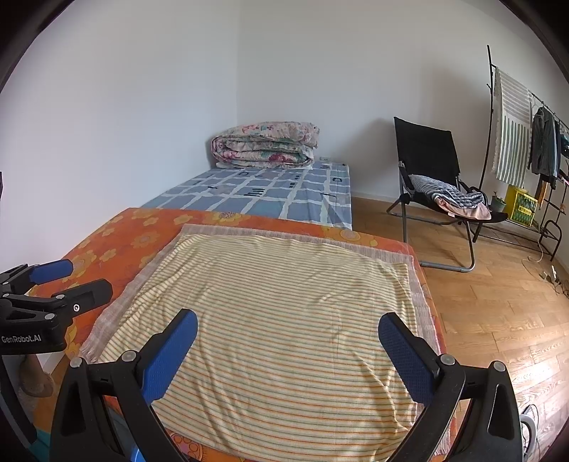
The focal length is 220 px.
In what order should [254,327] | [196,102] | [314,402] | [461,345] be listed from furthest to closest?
[196,102] → [461,345] → [254,327] → [314,402]

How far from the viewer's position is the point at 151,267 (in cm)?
46.6

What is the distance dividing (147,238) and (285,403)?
612 millimetres

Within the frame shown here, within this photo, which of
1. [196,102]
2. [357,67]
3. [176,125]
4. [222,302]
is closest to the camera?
[222,302]

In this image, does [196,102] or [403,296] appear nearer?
[403,296]

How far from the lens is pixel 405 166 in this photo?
4.162 ft

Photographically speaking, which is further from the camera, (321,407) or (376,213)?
(376,213)

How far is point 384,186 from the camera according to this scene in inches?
67.78

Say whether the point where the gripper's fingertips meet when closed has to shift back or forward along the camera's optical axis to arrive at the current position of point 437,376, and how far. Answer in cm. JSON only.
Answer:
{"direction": "back", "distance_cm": 7.5}

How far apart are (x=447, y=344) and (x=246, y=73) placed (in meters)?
2.329

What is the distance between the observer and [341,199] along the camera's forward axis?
3.017 feet

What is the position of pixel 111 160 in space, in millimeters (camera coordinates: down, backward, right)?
(-391, -691, -784)

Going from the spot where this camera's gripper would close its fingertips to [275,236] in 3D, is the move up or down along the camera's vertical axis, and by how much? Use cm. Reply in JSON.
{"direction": "up", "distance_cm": 6.4}

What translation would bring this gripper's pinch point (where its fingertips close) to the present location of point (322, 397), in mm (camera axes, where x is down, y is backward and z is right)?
(171, -118, 48)

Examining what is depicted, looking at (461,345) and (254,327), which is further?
(461,345)

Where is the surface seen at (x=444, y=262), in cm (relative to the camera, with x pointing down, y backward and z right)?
(8.8, -103.8, 93.0)

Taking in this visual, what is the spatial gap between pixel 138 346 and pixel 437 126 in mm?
2210

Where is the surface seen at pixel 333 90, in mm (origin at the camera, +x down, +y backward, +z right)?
(-1290, -1435, 389)

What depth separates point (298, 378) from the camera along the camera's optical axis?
0.273m

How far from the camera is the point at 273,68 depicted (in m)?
1.420

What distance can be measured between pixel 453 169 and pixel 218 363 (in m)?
1.769

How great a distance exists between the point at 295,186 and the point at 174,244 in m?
0.712

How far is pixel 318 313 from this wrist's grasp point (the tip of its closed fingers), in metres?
0.266

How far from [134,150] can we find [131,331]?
92.9cm

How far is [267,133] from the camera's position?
4.208 feet

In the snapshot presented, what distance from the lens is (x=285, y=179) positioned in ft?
3.919

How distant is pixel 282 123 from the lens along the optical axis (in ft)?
4.272
